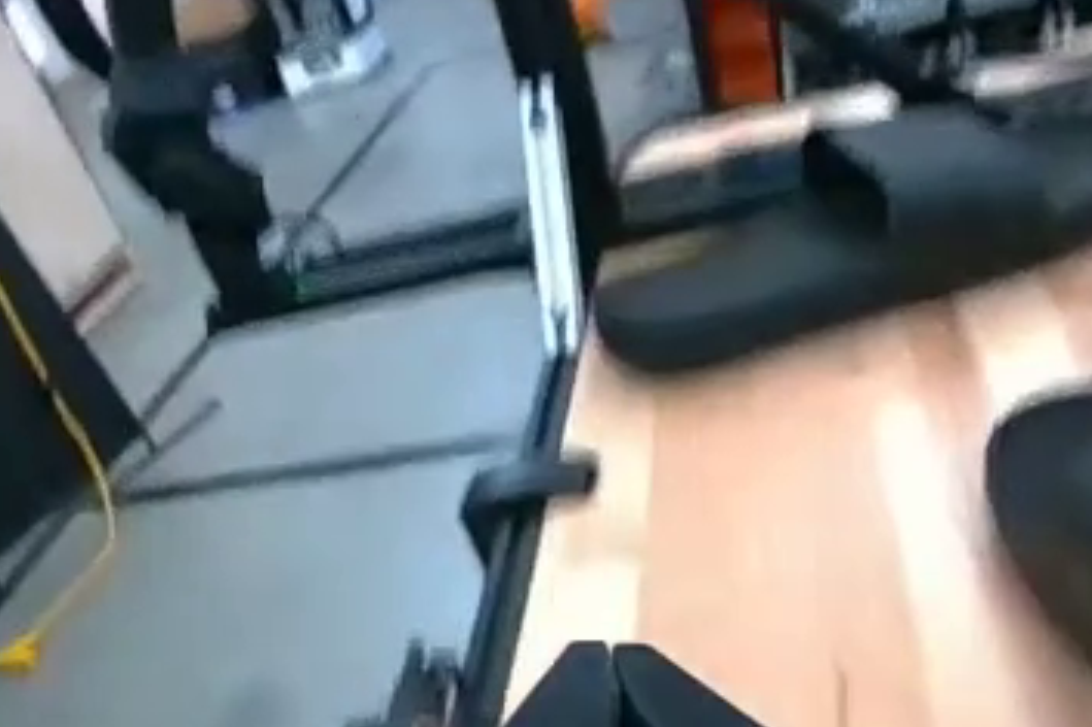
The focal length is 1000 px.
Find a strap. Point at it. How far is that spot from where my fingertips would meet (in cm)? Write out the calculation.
Where the fingertips would meet: at (605, 682), depth ≈ 10.9 cm
Strap: at (926, 168), depth ≈ 44.7 cm
Ahead = object depth − fingertip depth = 44.7 − 10.9 = 33.8 cm
Right of the fingertips ≈ 17.8 cm
Down from the fingertips ≈ -17.3 cm
Total distance = √(ahead² + right² + down²) = √(33.8² + 17.8² + (-17.3)²) = 41.9 cm
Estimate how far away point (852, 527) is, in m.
0.374
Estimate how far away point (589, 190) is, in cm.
58.9
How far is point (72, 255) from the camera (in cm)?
300.1
